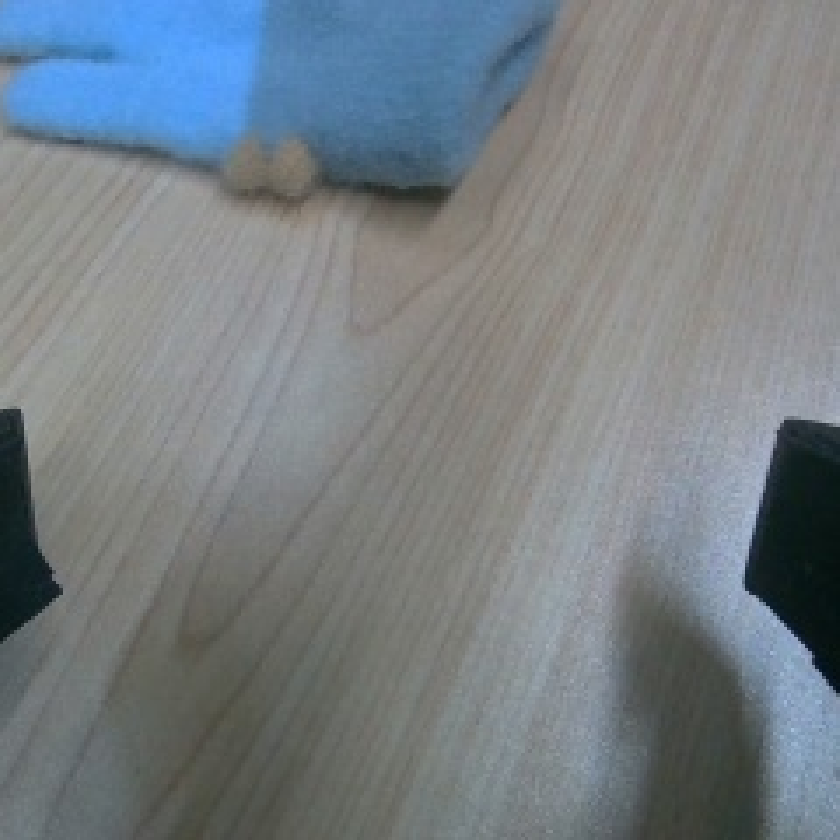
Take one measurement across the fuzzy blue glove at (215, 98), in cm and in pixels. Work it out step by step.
Real size ≈ 10.8 cm
Endpoints: (5, 98), (512, 98)
Apparent size = 512 - 5 = 507 px
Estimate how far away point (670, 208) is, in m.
0.140
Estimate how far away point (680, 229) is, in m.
0.137
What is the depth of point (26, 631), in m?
0.111
